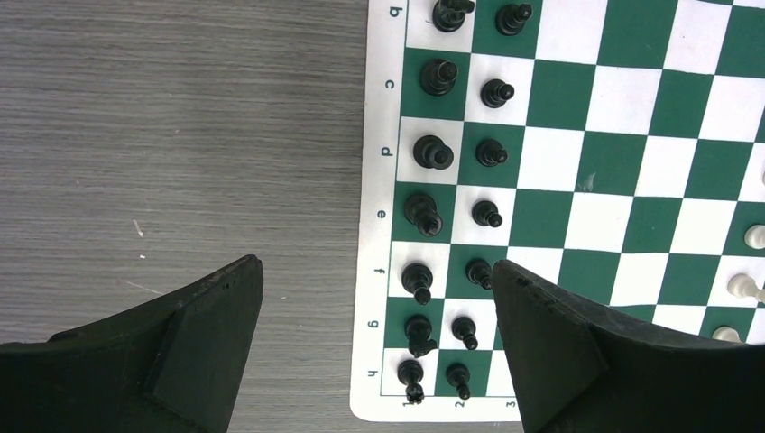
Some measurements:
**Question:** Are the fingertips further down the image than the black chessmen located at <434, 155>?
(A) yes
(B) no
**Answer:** (A) yes

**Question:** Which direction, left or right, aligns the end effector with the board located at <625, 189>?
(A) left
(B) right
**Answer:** (B) right

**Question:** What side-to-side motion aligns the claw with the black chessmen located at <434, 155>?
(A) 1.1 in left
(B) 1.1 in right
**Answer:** (B) 1.1 in right

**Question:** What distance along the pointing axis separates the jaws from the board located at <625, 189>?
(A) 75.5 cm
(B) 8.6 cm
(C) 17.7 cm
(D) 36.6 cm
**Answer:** (B) 8.6 cm

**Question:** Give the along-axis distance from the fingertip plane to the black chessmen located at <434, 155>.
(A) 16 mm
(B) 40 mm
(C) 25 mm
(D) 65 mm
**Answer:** (D) 65 mm

